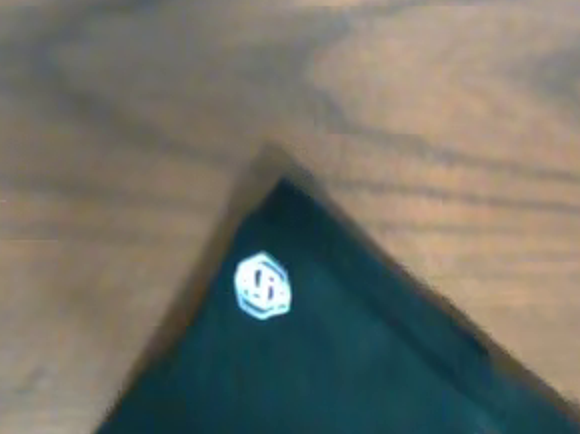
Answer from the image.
To grasp the logo, the gripper must open about 0.6 inches.
The picture puts the fabric at column 311, row 407 at a depth of 8.0 inches.
